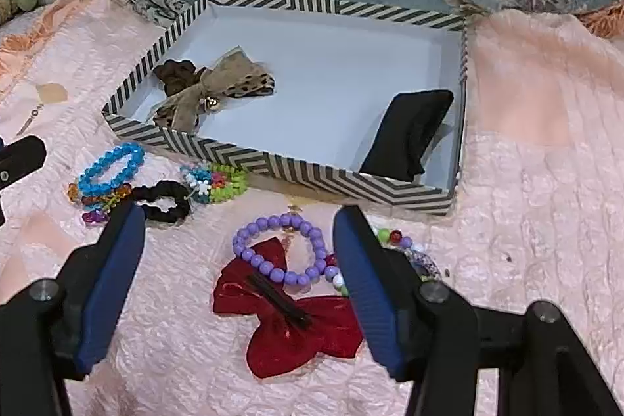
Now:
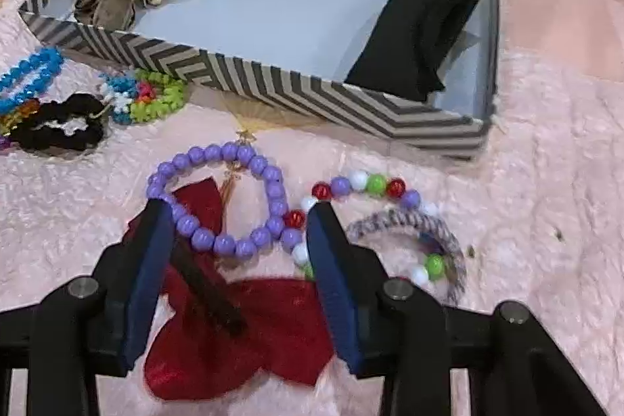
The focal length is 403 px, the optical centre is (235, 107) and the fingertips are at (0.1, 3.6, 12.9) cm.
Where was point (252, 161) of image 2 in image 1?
[301, 225]
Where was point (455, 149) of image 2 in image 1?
[434, 209]
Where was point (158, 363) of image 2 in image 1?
[256, 355]
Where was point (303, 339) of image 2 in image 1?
[345, 330]
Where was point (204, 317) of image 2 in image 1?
[285, 322]
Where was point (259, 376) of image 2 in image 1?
[318, 357]
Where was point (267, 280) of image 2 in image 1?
[318, 298]
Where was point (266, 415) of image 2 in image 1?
[325, 381]
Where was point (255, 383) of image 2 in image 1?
[316, 362]
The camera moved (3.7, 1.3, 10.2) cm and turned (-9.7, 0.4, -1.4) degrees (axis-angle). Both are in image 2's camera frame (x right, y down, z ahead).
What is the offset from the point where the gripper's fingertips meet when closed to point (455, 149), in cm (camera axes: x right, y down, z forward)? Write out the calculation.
Match in image 1: (434, 209)
Lens distortion: too large to triangulate
Estimated depth ≈ 17.2 cm
Right of the camera ≈ 10.6 cm
Down from the camera ≈ 2.0 cm
Offset = (right, down, depth) - fingertips = (10.6, 2.0, 17.2) - (0.1, 3.6, 12.9) = (10.5, -1.6, 4.3) cm
If I closed now, would that point be between the fingertips? no
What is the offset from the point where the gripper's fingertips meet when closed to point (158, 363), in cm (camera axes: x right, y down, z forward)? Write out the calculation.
Match in image 1: (256, 355)
Lens distortion: noticeable, but triangulation still works here
Corrected for the turn = (256, 355) rotated by (9.7, -0.4, 1.4) degrees = (247, 269)
Shift in y = 269 - 363 = -94 px
Pixels from centre = 269 - 107 = 162 px
Depth = (focal length · move down - pixels from centre · move ahead) / shift = (403 · 1.3 - 162 · 10.2) / (-94) = (523.9 - 1652.4) / (-94) = -1128.5 / (-94) = 12.0 cm
Right of the camera ≈ -2.7 cm
Down from the camera ≈ 9.1 cm
Offset = (right, down, depth) - fingertips = (-2.7, 9.1, 12.0) - (0.1, 3.6, 12.9) = (-2.8, 5.5, -0.9) cm
If I closed now, would that point be between the fingertips? no
